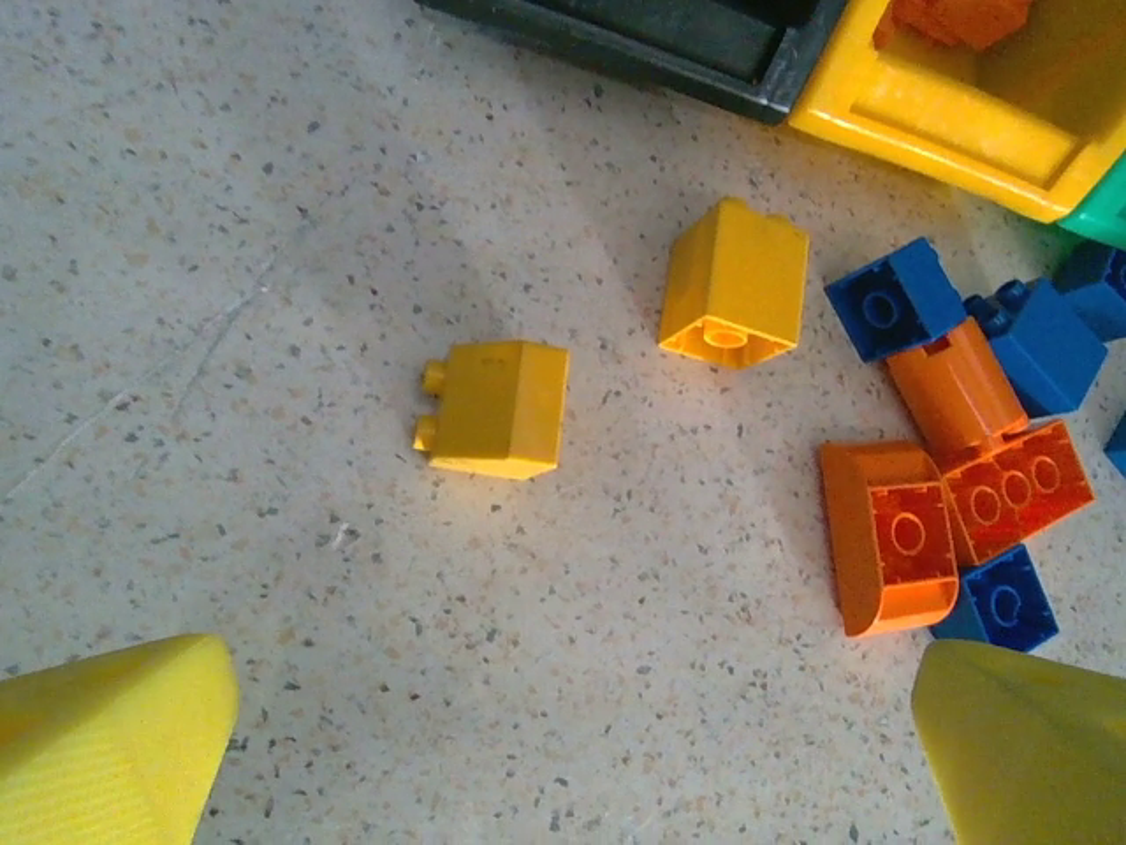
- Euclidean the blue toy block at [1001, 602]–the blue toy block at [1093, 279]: 5 inches
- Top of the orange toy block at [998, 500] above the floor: 1 inch
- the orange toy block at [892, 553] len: 2 inches
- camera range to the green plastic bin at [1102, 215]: 10 inches
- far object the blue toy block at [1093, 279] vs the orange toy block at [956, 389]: The blue toy block
